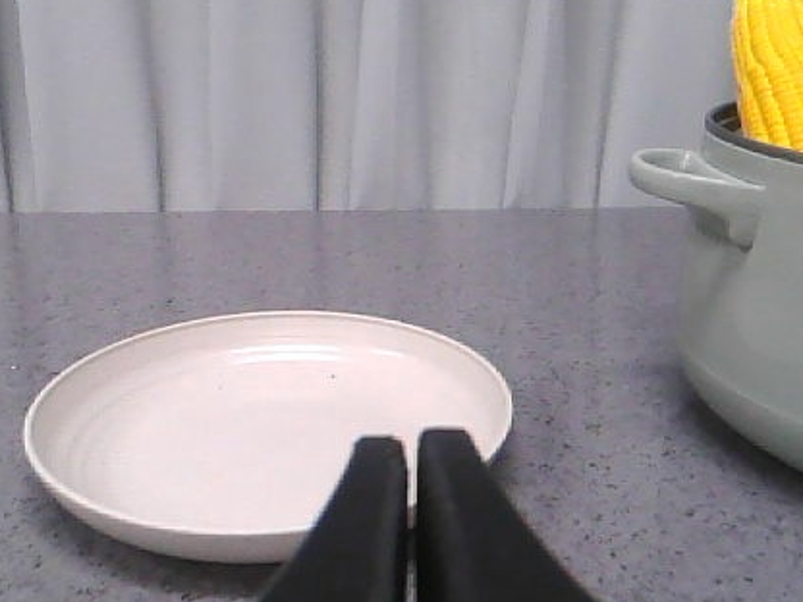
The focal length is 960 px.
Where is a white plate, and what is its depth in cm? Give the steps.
Position in the image: (199, 440)
Endpoints: (24, 436), (504, 436)
Size in pixels = 504 − 24 = 480 px
Actual size ≈ 18.1 cm
Depth = focal length × actual size / size in pixels = 960 × 18.1 / 480 = 36.2 cm
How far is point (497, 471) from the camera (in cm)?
39.4
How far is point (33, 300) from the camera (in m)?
0.585
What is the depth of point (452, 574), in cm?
8.5
